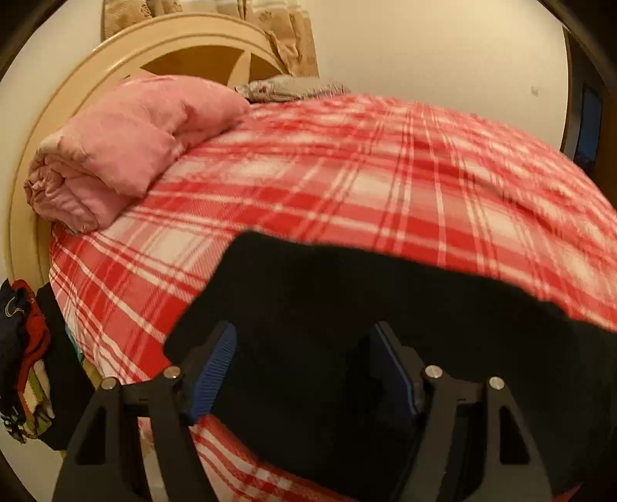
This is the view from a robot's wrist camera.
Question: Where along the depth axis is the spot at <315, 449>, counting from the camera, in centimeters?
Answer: 9.0 cm

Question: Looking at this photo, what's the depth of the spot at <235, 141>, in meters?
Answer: 0.448 m

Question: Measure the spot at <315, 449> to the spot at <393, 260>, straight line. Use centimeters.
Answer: 12.6 cm

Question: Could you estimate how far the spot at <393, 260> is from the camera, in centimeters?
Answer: 15.3 cm

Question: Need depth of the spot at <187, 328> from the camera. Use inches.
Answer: 5.8 in

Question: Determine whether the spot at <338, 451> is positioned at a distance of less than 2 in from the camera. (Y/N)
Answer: N

